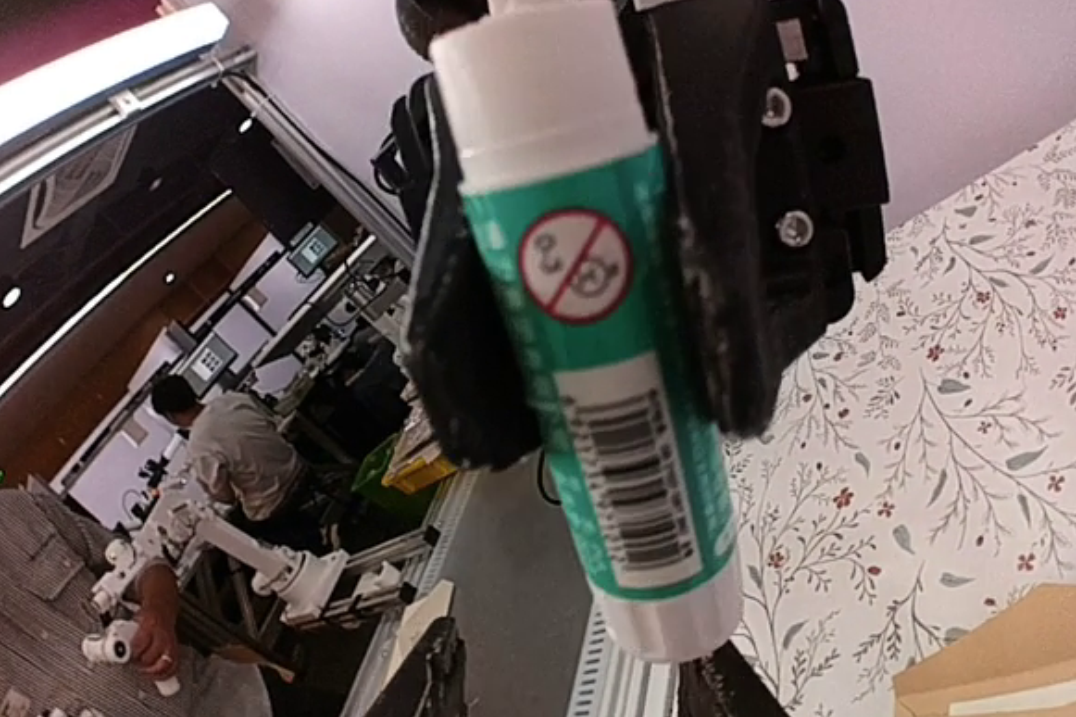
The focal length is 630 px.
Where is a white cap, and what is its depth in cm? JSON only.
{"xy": [536, 80], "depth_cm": 5.1}
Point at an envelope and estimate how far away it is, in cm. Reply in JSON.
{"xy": [1047, 686], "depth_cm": 24.8}
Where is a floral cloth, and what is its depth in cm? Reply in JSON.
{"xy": [952, 460], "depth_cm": 42.4}
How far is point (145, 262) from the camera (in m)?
4.02
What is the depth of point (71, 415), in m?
3.58
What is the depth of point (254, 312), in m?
4.11
